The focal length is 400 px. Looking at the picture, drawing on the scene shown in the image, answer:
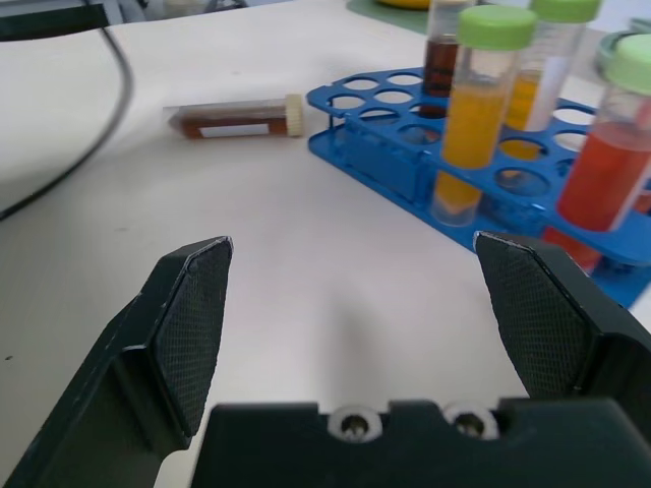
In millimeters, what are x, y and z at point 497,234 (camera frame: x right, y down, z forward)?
(43, -2, 97)

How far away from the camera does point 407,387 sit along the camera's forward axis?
17.2 centimetres

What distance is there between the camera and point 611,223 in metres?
0.181

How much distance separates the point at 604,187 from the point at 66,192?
323 millimetres

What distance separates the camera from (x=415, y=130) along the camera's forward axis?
0.262m

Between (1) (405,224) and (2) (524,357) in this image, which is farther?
(1) (405,224)

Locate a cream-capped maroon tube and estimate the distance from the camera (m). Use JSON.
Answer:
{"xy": [239, 118], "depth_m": 0.331}

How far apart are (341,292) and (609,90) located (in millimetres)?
144

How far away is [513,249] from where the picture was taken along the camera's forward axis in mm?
85

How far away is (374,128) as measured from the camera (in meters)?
0.257

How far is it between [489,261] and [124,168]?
289 millimetres

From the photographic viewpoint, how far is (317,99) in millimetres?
302

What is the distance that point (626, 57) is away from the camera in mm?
145

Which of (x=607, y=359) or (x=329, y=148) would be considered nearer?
(x=607, y=359)

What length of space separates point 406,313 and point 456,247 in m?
0.063

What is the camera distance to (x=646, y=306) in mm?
203

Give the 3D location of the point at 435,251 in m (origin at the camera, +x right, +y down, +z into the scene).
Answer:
(0.068, 0.005, 0.236)

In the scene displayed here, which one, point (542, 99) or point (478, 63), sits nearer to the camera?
point (478, 63)
